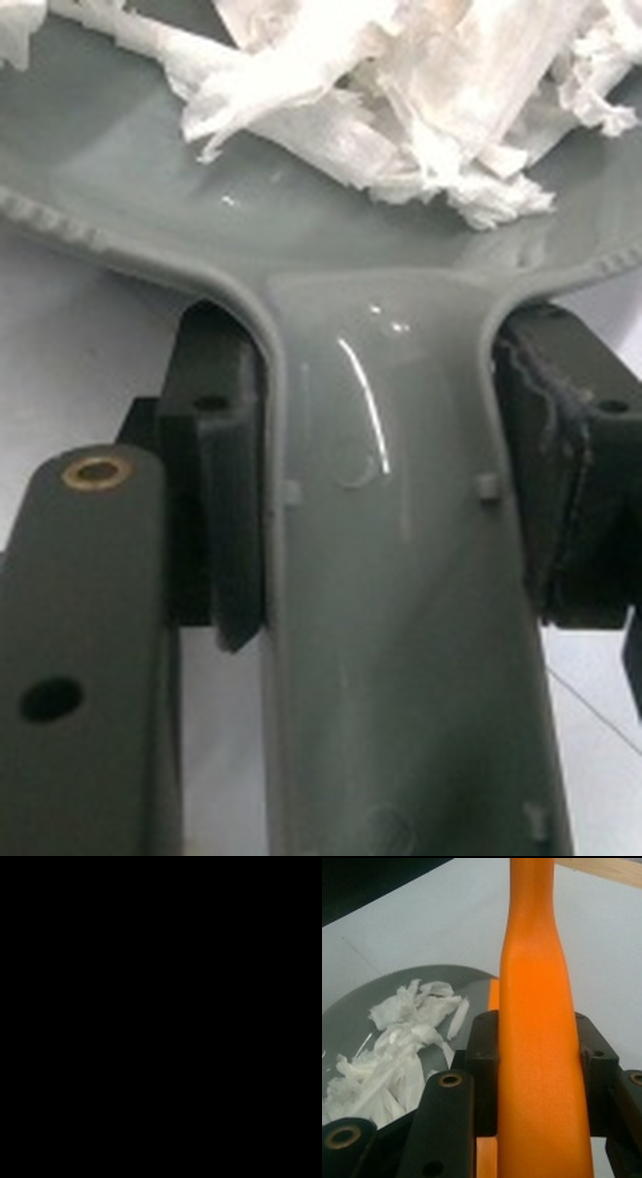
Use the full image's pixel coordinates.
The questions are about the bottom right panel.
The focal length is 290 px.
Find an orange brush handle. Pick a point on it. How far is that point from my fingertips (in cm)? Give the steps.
Where the fingertips would meet: at (525, 1040), depth ≈ 11.2 cm
Orange brush handle: at (538, 1038), depth ≈ 8.4 cm
Forward = object depth - fingertip depth = 8.4 - 11.2 = -2.8 cm
Right of the fingertips ≈ 0.2 cm
Down from the fingertips ≈ -0.2 cm
Straight-line distance = √(forward² + right² + down²) = √((-2.8)² + 0.2² + (-0.2)²) = 2.8 cm
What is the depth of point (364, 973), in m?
0.318
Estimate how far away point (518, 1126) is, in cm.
7.2
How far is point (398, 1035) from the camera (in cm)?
23.4
